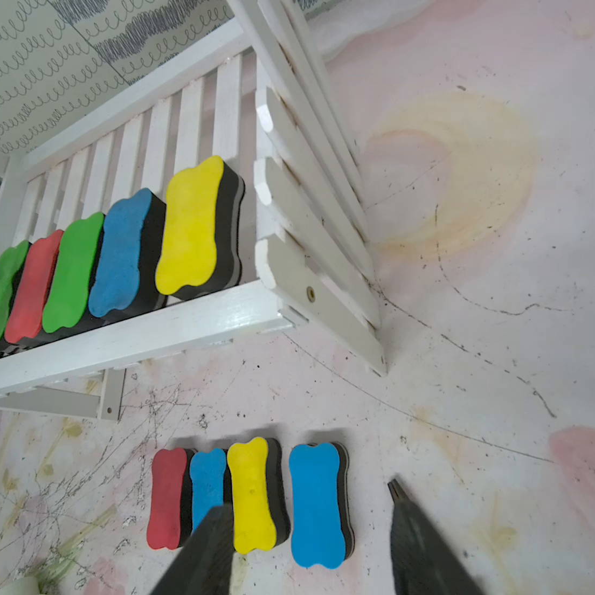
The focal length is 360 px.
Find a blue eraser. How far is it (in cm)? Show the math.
Location: (322, 537)
Edge pixels: (294, 507), (347, 505)
Apparent size = sqrt((347 - 294)**2 + (507 - 505)**2) = 53 px
Real size ~ 3.6 cm
Depth = focal length * real size / apparent size = 360 * 3.6 / 53 = 24.5 cm
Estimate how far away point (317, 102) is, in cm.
22.8
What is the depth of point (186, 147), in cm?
23.9
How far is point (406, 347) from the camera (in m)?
0.269
